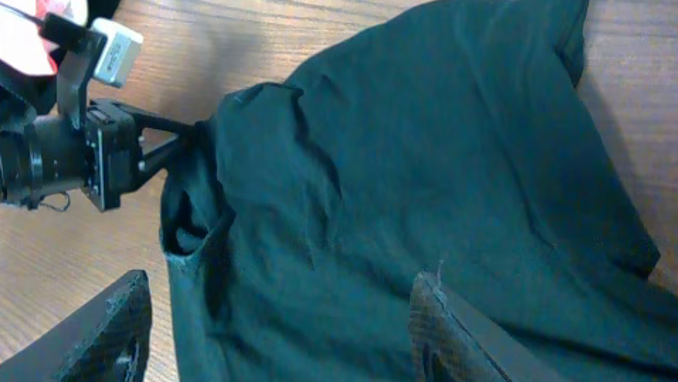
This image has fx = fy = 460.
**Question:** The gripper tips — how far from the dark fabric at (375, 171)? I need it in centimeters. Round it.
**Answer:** 25 cm.

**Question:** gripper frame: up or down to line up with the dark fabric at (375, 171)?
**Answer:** Down.

